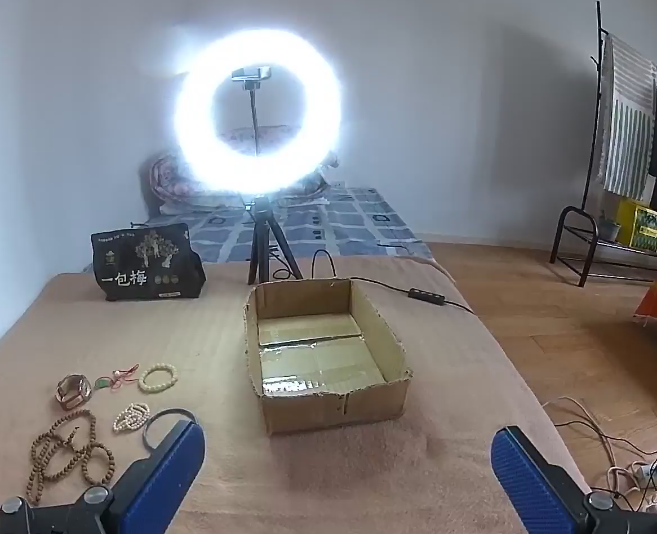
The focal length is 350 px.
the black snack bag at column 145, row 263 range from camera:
616 millimetres
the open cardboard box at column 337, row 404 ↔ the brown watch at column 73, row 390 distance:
392 millimetres
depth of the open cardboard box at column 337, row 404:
327 millimetres
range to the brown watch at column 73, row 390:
383 millimetres
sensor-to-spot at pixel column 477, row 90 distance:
1628 millimetres
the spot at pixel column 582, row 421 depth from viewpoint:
687 millimetres
